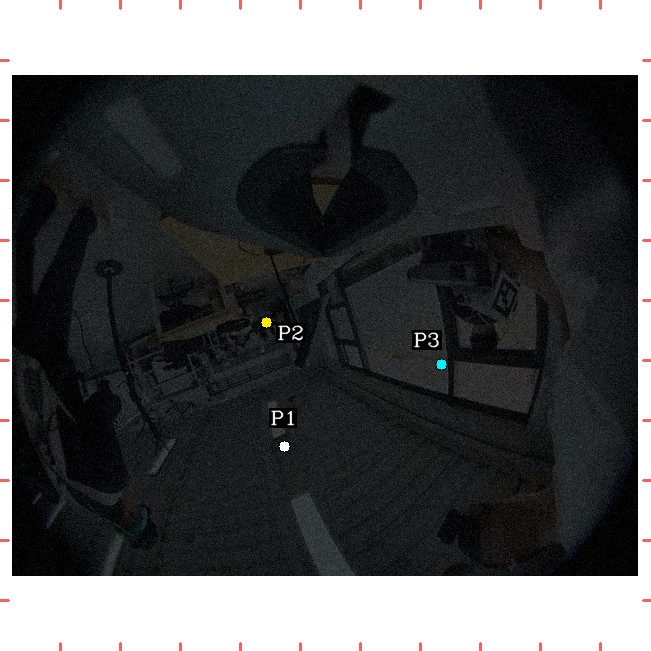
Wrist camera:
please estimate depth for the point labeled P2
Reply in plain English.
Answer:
Along the camera's viewing axis, the point labeled P2 is 4.78 metres out.
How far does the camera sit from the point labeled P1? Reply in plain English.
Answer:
The z-distance from the camera to the point labeled P1 is 1.98 metres.
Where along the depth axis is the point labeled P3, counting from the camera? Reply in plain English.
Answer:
Along the camera's viewing axis, the point labeled P3 is 1.50 metres out.
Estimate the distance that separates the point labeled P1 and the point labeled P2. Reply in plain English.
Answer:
The point labeled P1 and the point labeled P2 sit about 3.74 metres from each other.
